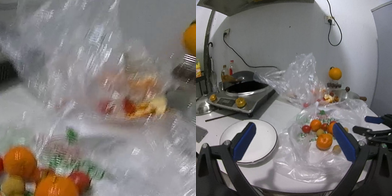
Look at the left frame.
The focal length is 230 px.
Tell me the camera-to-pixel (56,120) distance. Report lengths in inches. 11.9
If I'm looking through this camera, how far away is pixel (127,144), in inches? 9.8
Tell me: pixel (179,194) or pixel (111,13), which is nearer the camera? pixel (179,194)
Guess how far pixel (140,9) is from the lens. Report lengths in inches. 23.6
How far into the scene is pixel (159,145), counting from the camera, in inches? 8.8
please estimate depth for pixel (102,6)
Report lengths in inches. 15.2
